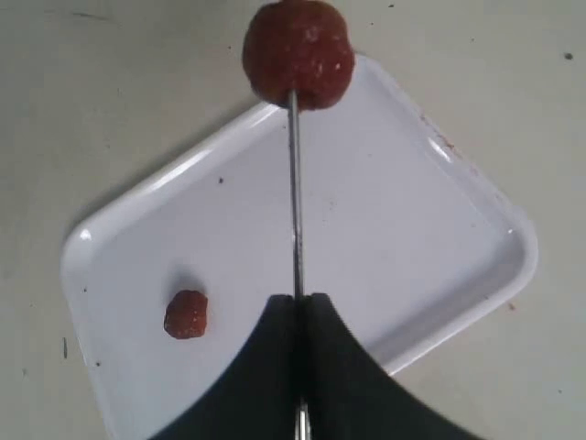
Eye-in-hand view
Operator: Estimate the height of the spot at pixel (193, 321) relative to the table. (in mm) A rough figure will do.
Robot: 18
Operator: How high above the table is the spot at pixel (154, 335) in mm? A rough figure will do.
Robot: 0
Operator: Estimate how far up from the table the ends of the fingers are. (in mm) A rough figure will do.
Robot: 145
